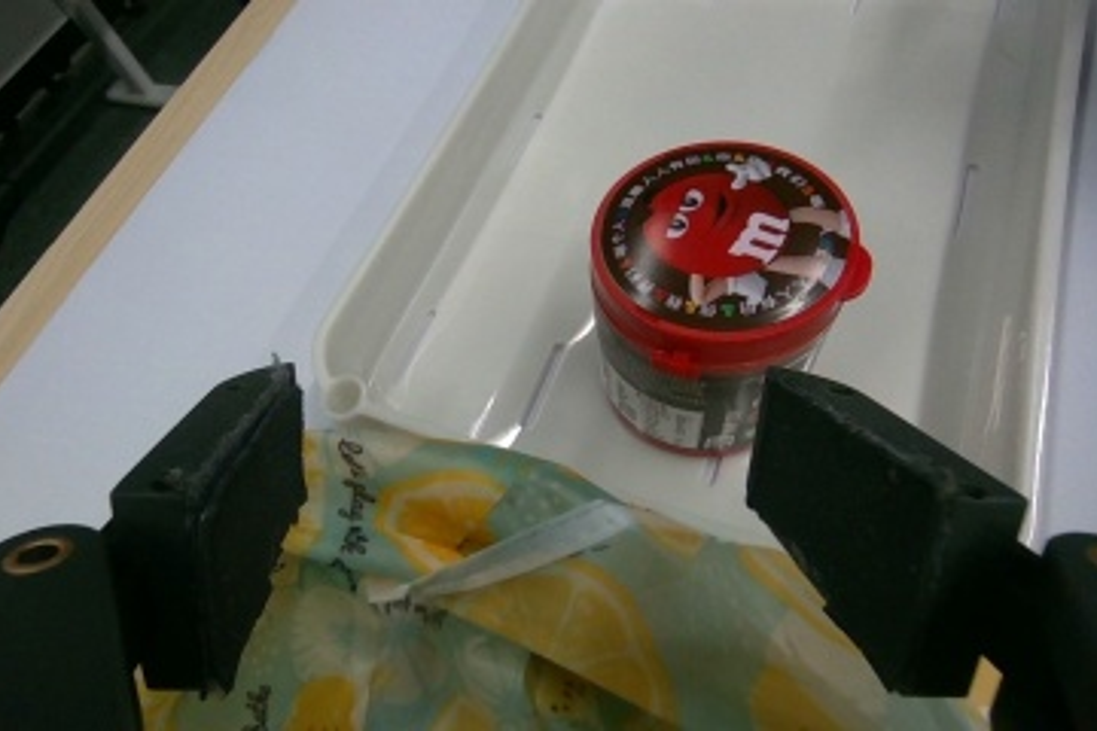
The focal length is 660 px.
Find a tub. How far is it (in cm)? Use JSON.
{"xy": [720, 287], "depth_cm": 15.8}
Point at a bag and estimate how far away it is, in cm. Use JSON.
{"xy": [510, 601], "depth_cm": 13.8}
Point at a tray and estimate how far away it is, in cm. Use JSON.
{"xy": [479, 260], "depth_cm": 28.4}
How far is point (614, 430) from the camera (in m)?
0.231
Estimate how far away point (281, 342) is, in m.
0.295
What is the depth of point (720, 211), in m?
0.167
